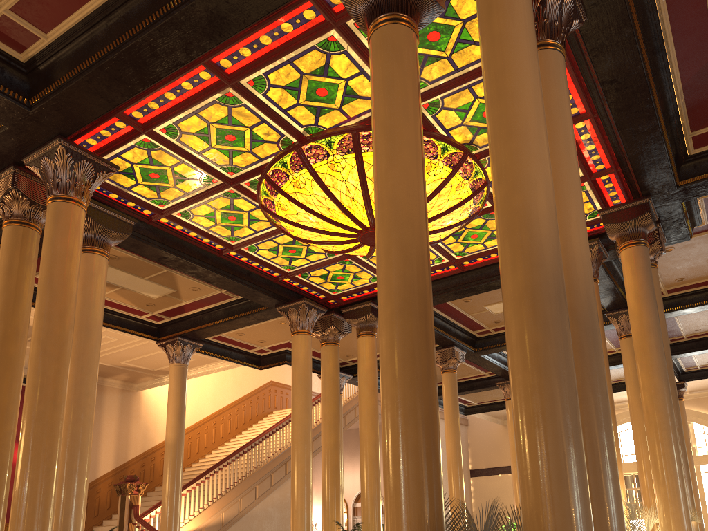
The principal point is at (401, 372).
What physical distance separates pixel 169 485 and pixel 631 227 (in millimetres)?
9108

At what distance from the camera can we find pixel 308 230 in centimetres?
770

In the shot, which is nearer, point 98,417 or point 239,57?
point 239,57

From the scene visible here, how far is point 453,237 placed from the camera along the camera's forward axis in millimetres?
9116

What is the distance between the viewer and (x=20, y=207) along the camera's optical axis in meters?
6.48

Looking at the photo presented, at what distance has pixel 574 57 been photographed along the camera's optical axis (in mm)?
5658

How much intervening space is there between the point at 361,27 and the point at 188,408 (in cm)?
1574

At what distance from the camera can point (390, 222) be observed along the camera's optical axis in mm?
3790

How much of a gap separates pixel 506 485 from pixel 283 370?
10726 millimetres

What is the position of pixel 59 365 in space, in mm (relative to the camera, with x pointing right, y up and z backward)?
(-3251, 68, -5709)

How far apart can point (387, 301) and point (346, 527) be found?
63.6 ft

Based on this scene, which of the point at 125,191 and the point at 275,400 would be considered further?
the point at 275,400

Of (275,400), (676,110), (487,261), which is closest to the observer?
(676,110)

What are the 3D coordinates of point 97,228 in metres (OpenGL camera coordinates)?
(-3.66, 1.72, -7.19)

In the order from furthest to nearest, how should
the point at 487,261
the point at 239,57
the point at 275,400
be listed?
1. the point at 275,400
2. the point at 487,261
3. the point at 239,57

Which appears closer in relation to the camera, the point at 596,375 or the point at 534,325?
the point at 534,325

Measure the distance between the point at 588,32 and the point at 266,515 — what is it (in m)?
13.2

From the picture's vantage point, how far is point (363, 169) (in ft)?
22.0

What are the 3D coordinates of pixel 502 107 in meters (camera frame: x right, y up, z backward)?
(0.57, 1.56, -3.53)

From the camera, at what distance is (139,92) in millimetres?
5447

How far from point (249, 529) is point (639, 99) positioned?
1256 centimetres

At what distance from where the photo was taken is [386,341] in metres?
3.63

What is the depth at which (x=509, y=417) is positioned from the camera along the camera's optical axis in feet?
55.7
